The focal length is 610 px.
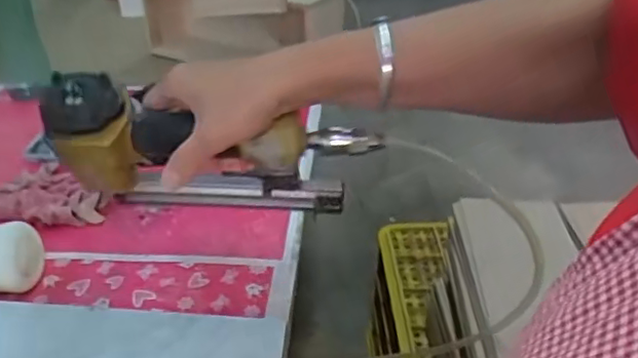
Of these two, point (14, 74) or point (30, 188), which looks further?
point (14, 74)

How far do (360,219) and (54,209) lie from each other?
111.2 cm

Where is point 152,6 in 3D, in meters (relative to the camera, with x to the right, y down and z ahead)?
(-0.285, -0.295, 1.030)

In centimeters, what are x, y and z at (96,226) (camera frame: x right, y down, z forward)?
(-24.0, 5.0, 62.8)

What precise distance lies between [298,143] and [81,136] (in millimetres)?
161

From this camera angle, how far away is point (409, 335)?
101.6 centimetres

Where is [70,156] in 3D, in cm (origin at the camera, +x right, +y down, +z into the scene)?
(-18.8, -1.8, 44.1)

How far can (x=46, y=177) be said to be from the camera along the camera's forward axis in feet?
2.21

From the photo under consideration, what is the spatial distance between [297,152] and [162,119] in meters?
0.11

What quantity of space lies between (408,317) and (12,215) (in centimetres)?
67.4

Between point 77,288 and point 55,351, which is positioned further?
point 77,288

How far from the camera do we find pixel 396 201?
1.70 metres

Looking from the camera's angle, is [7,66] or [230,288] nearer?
[230,288]

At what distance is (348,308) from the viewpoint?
1.43 m

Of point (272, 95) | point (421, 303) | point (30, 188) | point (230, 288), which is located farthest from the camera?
point (421, 303)

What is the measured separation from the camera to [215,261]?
57.1 cm

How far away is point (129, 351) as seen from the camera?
459 millimetres

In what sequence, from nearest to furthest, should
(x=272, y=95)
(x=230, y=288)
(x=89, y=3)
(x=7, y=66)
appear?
(x=272, y=95) → (x=230, y=288) → (x=7, y=66) → (x=89, y=3)

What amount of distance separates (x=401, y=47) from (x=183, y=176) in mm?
181

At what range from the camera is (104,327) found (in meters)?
0.48

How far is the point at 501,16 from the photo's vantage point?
400mm

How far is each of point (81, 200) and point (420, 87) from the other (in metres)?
0.39

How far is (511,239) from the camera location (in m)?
0.73
